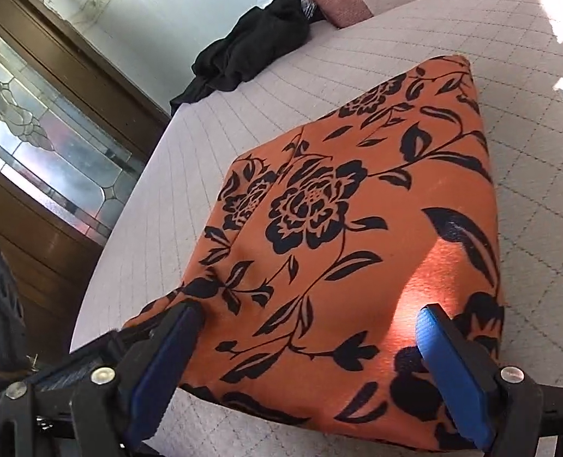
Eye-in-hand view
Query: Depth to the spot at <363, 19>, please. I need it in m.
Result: Approximately 0.550 metres.
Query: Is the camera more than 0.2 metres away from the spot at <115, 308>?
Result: yes
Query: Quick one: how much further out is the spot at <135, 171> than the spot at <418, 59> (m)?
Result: My estimate is 0.757 metres.
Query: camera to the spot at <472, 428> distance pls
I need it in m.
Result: Close to 0.061 metres.
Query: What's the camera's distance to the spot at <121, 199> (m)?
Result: Its depth is about 1.055 metres.
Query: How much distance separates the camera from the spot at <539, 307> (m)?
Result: Looks like 0.142 metres.
